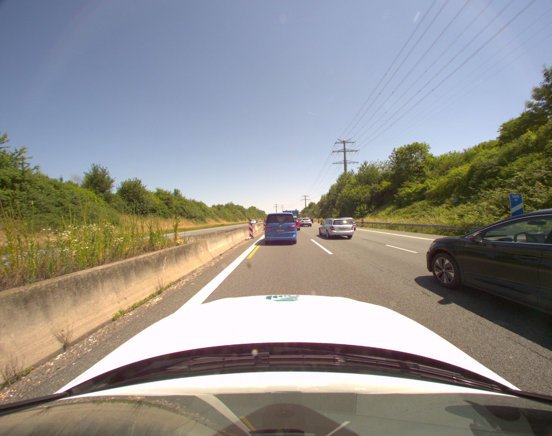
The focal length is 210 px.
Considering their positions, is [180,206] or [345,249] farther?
[180,206]

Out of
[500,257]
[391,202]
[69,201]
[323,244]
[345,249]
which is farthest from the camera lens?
[391,202]

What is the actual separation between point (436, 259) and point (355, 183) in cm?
4750

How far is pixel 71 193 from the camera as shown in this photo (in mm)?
27857

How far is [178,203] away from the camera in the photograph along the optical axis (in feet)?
194

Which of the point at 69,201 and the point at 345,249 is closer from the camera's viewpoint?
the point at 345,249

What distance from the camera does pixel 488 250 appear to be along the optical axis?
3444 mm

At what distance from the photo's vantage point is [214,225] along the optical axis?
6393cm

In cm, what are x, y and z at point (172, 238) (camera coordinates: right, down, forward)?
(-327, 64, 630)

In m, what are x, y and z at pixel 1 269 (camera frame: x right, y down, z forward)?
(-3.91, 0.73, 2.90)

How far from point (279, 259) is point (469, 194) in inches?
896

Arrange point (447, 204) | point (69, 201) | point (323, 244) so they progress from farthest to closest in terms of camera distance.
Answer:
1. point (69, 201)
2. point (447, 204)
3. point (323, 244)

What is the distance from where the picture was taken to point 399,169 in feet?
118

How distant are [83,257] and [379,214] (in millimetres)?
37058

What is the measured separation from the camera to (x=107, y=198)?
33.1 meters

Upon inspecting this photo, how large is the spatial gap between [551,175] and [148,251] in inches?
888

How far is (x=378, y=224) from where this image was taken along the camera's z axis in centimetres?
2824

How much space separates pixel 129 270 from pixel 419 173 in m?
39.9

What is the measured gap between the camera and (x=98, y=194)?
33.3m

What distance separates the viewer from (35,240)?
296cm

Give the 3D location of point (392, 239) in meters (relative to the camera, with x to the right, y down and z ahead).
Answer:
(7.41, 1.46, 13.57)

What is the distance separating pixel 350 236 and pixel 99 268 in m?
13.9

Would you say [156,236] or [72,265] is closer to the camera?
[72,265]
